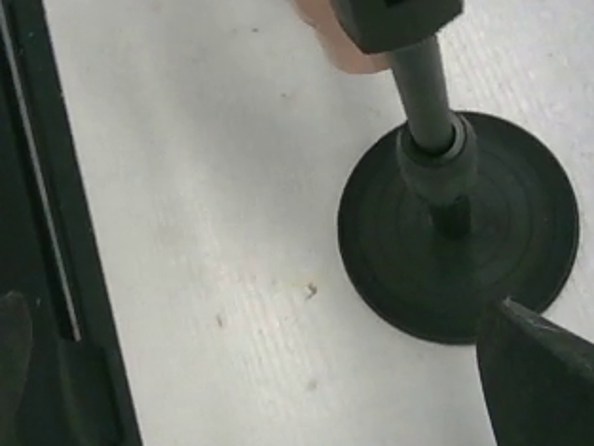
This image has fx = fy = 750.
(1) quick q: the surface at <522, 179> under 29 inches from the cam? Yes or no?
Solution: Yes
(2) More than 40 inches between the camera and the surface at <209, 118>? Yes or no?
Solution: No
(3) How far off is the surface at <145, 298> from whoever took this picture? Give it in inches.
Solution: 15.4 inches
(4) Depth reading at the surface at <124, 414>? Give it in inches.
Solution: 15.2 inches
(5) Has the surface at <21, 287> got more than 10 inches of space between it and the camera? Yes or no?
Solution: Yes
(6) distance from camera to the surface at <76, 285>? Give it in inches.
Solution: 16.0 inches
